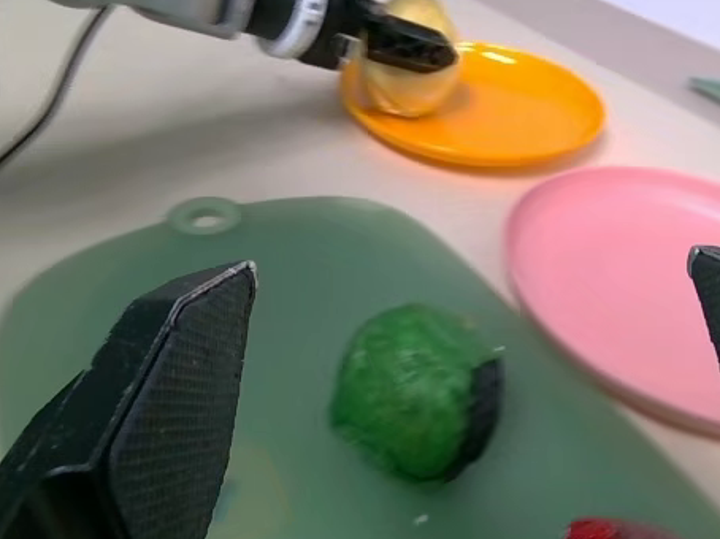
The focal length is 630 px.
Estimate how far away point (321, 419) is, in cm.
23.6
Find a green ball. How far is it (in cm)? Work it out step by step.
Location: (421, 381)
Edges: (385, 470), (452, 314)
Span in pixels = √((452 − 385)² + (470 − 314)²) = 170 px
Physical span ≈ 5.4 cm
Distance from the camera = focal length × physical span / span in pixels = 630 × 5.4 / 170 = 20.0 cm
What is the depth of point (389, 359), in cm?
19.6
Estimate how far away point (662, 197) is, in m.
0.38
